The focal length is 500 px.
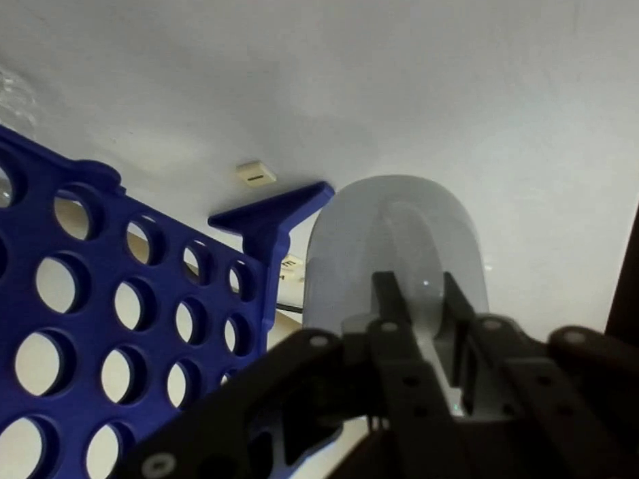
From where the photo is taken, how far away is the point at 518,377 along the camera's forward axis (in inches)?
3.83

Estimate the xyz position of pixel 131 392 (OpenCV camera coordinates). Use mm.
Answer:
(-81, 66, 216)

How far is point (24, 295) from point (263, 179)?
0.492ft

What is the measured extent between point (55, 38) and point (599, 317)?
59.4cm

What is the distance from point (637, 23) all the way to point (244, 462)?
0.220m

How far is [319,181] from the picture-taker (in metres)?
0.307

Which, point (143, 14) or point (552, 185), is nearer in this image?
point (143, 14)

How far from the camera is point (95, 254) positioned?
20.7 centimetres

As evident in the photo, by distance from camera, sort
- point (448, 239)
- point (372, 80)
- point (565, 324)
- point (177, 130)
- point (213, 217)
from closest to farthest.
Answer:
point (448, 239) → point (372, 80) → point (177, 130) → point (213, 217) → point (565, 324)

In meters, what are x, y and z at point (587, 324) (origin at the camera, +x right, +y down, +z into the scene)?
(0.324, 0.102, 0.598)

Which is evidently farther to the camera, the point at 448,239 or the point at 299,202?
the point at 299,202

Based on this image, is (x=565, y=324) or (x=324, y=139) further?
(x=565, y=324)

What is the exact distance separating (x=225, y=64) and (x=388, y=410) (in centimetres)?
18.1

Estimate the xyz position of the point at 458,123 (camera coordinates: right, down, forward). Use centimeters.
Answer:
(7.1, -6.0, 25.6)

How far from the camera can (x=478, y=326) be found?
0.127 metres

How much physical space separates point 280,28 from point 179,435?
0.547 feet

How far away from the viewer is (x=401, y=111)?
249 millimetres

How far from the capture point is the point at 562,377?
0.098m

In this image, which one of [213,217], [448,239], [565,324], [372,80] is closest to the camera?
[448,239]

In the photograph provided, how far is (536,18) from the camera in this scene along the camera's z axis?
0.198 meters

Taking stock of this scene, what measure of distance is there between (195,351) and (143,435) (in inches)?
1.83

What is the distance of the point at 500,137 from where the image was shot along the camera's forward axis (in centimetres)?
26.7

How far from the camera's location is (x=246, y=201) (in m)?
0.333
